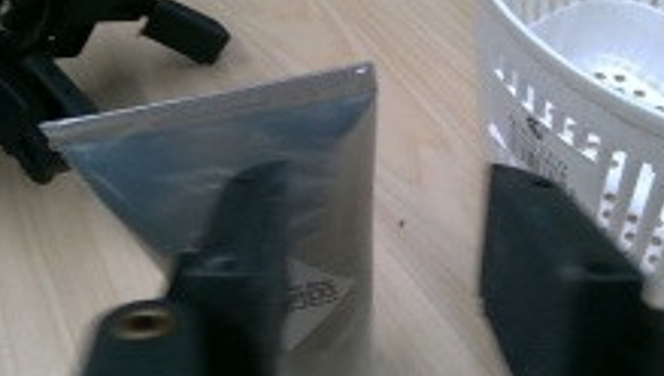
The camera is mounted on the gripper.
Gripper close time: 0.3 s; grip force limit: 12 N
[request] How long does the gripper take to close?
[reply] 0.3 s
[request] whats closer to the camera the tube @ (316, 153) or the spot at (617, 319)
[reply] The spot at (617, 319)
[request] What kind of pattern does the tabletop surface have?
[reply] It has a light wood-grain pattern.
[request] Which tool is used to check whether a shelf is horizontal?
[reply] A spirit level
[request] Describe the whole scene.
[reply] A silvery tube or pouch with a flat sealed top edge stands between two dark gripper fingers over a light wooden surface. A white slotted plastic basket is on the right, and some black equipment is at the upper left. The picture is somewhat blurry.
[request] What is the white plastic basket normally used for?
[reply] It is normally used for holding, carrying or storing small items.
